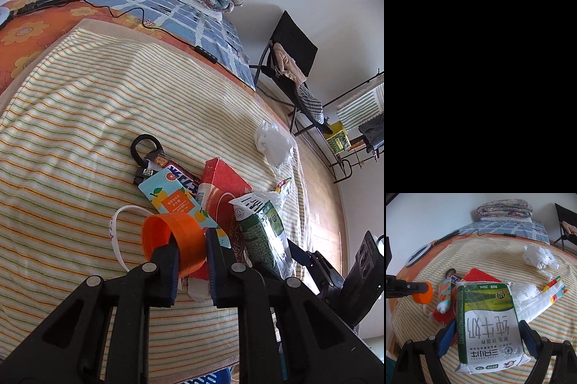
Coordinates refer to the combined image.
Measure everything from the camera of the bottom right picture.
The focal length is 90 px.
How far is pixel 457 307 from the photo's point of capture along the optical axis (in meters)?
0.114

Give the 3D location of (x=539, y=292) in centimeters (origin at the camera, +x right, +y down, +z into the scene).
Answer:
(11.2, 0.6, 14.9)

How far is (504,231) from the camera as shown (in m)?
0.533

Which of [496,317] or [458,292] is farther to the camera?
[458,292]

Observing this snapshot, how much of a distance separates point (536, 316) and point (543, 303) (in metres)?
0.027

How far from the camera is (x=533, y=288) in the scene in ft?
0.437

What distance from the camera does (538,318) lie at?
0.435 feet

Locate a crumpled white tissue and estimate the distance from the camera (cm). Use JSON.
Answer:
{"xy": [525, 294], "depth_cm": 12.8}

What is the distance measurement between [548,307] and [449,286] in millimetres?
204

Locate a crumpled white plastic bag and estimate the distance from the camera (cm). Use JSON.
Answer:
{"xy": [539, 257], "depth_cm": 15.2}

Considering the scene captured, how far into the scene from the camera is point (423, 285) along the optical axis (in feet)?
0.446

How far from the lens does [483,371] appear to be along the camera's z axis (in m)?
0.068

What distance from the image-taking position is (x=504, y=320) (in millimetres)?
97

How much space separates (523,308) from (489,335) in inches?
3.18

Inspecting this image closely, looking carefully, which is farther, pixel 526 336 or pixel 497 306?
pixel 497 306

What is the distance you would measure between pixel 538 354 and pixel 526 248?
0.233 m

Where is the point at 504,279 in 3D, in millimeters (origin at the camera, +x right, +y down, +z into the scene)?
(52, -20, 198)

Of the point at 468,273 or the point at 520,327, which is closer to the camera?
the point at 520,327

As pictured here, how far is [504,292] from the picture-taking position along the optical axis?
0.394 feet
